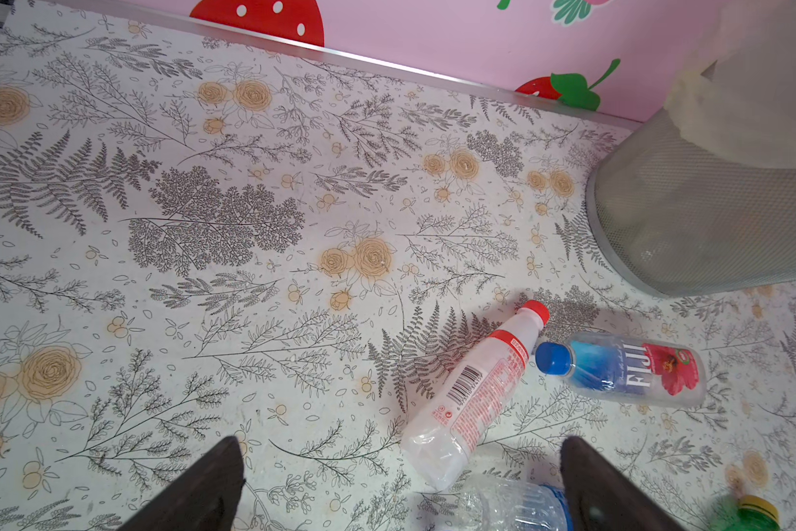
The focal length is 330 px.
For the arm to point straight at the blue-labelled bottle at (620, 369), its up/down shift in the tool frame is 13.9 centimetres down.
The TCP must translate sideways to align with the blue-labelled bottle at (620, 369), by 20.6 centimetres right.
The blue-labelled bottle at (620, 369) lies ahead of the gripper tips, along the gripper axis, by 17.6 centimetres.
